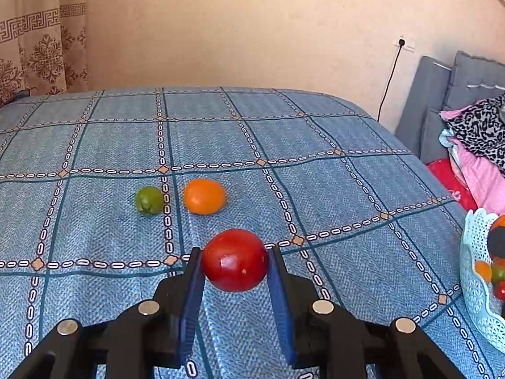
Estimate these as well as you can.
Input: Suppose you skip the red tomato seen at (234, 260) except when it is farther from the camera than the green fruit seen at (148, 201). Do you skip the red tomato seen at (234, 260)?
Output: yes
Input: With x set to the green fruit seen at (148, 201)'s center column, would img[:, :x] contain the red tomato seen at (234, 260)'s center?
Output: no
Input: Discarding the one that sits higher in the picture, which of the green fruit seen at (148, 201) or the red tomato seen at (234, 260) is kept?
Output: the red tomato
Input: For someone standing behind the camera and looking the same way, is the green fruit seen at (148, 201) to their right or left?
Output: left
Input: When painting this scene from back to front, would the green fruit seen at (148, 201) be painted after the red tomato seen at (234, 260)?
Output: no
